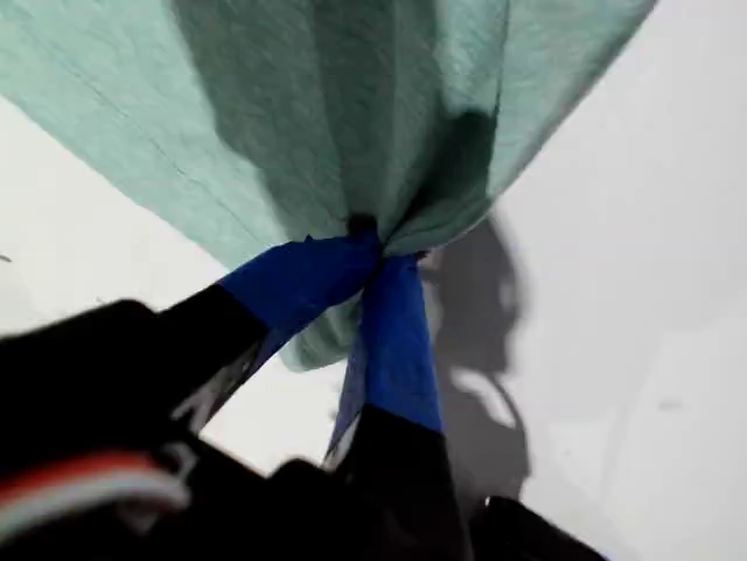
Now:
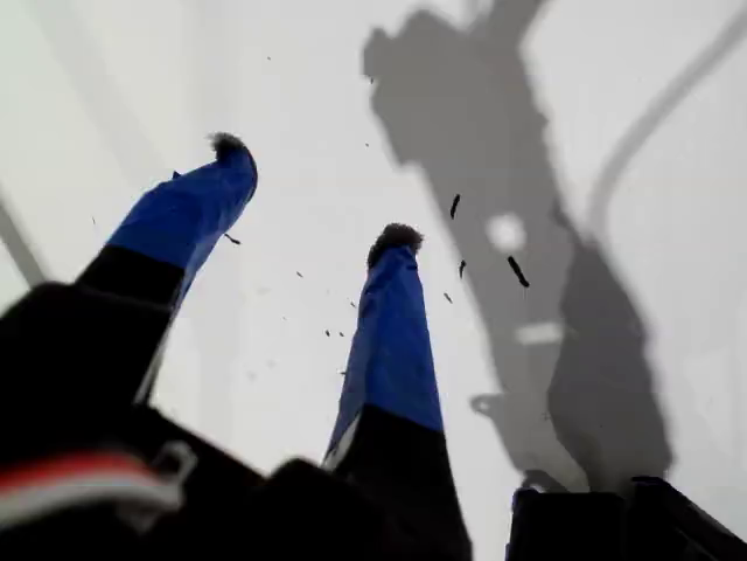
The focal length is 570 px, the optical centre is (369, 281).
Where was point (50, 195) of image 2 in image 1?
out of view
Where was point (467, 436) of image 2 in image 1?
[297, 441]
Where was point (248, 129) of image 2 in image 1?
out of view
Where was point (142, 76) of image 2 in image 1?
out of view
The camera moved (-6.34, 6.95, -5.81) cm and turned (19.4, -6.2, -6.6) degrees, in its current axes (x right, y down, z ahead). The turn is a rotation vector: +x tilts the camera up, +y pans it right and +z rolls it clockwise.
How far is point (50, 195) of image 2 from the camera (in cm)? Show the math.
Match in image 1: out of view, so can't triangulate
Estimated depth ≈ 31.4 cm
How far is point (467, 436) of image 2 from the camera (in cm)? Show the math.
Match in image 1: (297, 441)
Lens distortion: small
Corrected for the turn = (297, 441) rotated by (-19.4, 6.2, 6.6) degrees = (319, 670)
Disparity in y = 670 − 436 = 234 px
Pixels from centre = 670 − 281 = 389 px
Depth = (focal length × move down − pixels from centre × move ahead) / disparity = (570 × 6.95 − 389 × (-5.81)) / 234 = (3961.5 − (-2260.09)) / 234 = 6221.59 / 234 = 26.6 cm
